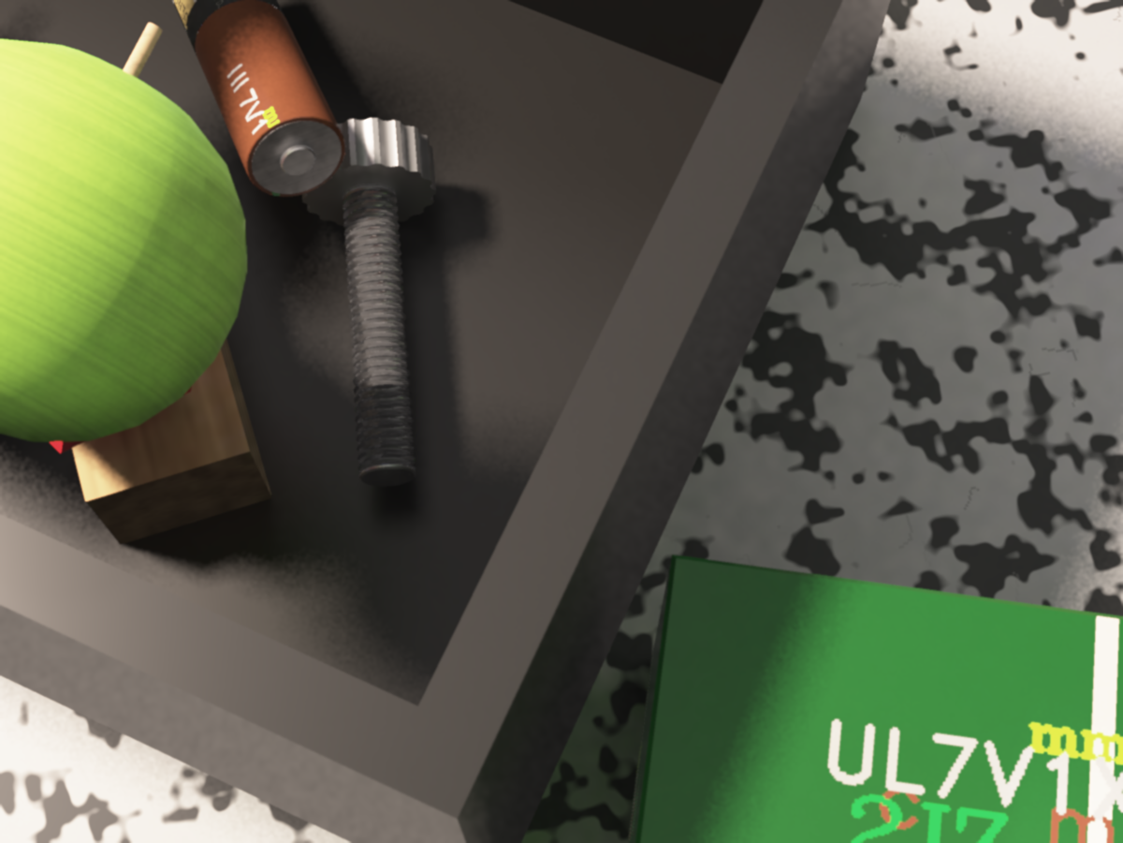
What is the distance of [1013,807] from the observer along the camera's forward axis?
0.28 meters

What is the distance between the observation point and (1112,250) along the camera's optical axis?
403 millimetres

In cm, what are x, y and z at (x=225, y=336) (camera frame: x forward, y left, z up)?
(28.6, 5.4, 1.3)

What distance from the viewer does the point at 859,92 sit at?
403 millimetres

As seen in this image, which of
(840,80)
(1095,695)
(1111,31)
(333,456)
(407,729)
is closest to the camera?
(407,729)

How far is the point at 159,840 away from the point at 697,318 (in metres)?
0.16

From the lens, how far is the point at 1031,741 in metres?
0.29

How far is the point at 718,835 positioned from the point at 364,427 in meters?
0.12

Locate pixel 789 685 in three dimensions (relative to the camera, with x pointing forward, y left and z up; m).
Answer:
(0.292, -0.037, -0.043)

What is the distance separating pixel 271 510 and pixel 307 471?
0.01 meters

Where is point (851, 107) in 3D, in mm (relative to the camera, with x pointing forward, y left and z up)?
(397, -64, 69)

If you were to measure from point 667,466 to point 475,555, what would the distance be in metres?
0.06

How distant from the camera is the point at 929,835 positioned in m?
0.28

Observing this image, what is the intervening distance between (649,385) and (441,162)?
0.525 feet

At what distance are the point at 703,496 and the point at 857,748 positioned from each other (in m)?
0.10

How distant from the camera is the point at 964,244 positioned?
0.40m

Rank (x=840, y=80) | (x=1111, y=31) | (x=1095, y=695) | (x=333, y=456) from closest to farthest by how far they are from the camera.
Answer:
(x=1095, y=695), (x=840, y=80), (x=333, y=456), (x=1111, y=31)

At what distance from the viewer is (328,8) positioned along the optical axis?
0.42 m

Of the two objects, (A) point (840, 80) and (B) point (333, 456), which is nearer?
(A) point (840, 80)

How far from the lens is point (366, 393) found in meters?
0.37

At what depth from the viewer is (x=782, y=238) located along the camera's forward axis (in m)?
0.36

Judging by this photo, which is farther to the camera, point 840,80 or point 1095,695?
point 840,80
